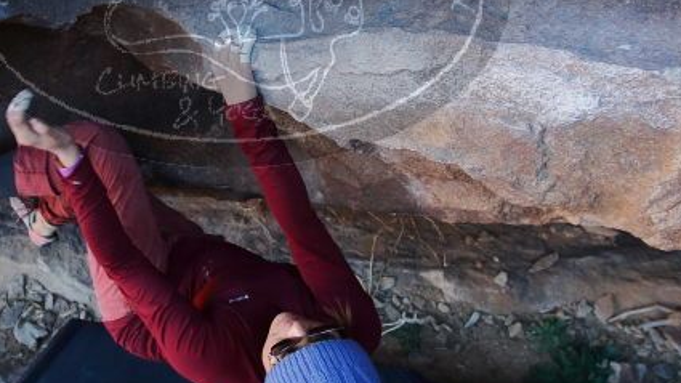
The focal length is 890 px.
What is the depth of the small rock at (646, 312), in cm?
195.6
